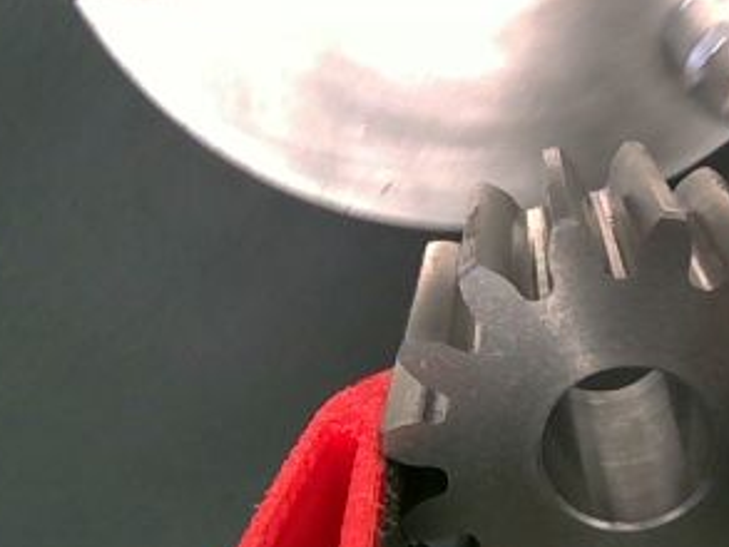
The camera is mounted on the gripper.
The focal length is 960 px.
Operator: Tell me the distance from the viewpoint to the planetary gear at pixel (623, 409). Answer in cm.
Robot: The depth at the planetary gear at pixel (623, 409) is 9.2cm.
